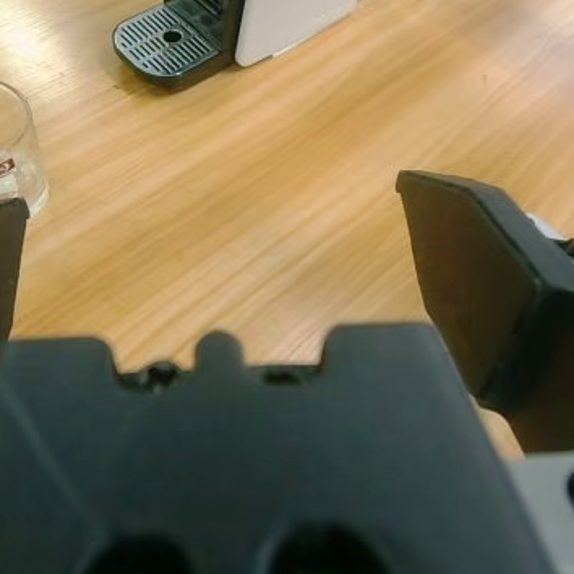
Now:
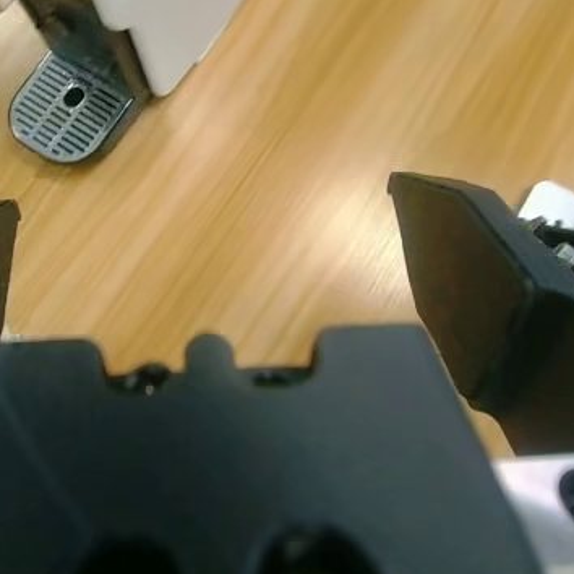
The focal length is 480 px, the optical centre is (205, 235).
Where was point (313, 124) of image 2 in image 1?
[353, 124]
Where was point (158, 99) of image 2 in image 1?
[236, 67]
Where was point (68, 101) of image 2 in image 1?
[167, 37]
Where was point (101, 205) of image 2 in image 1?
[163, 122]
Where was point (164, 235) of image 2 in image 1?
[210, 159]
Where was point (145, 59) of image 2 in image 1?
[244, 20]
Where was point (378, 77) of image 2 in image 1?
[409, 111]
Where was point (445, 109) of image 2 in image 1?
[457, 147]
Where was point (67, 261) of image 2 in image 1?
[119, 151]
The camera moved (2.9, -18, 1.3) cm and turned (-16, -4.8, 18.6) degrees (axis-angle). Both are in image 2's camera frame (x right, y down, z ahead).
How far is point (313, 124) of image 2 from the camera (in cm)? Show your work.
Match in image 1: (353, 124)
Lens distortion: small
Without the rotation = (353, 124) rotated by (16, 4.8, -18.6) degrees = (346, -93)
Disparity in y = -93 - 124 = -217 px
Pixels from centre = -93 - 235 = -328 px
Depth = (focal length * move down - pixels from centre * move ahead) / disparity = (480 * (-18) - (-328) * 1.3) / (-217) = (-8640 - (-426.4)) / (-217) = -8213.6 / (-217) = 37.9 cm
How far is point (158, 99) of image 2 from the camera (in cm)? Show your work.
Match in image 1: (236, 67)
Lens distortion: small
Without the rotation = (236, 67) rotated by (16, 4.8, -18.6) degrees = (196, -112)
Disparity in y = -112 - 99 = -211 px
Pixels from centre = -112 - 235 = -347 px
Depth = (focal length * move down - pixels from centre * move ahead) / disparity = (480 * (-18) - (-347) * 1.3) / (-211) = (-8640 - (-451.1)) / (-211) = -8188.9 / (-211) = 38.8 cm
